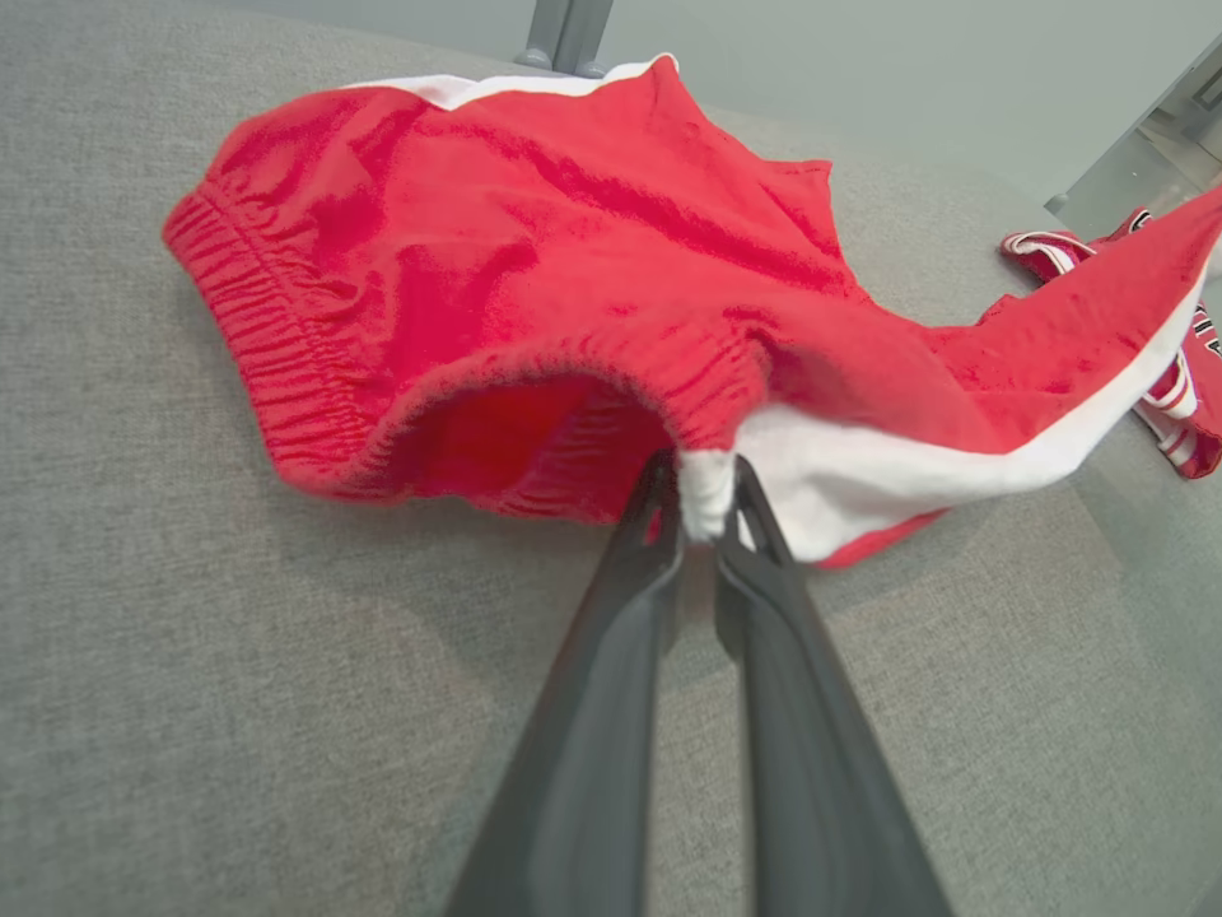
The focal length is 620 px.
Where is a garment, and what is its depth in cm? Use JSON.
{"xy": [528, 288], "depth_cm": 19.2}
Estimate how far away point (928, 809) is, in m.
0.171
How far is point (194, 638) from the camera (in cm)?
12.0
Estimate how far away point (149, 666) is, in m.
0.114
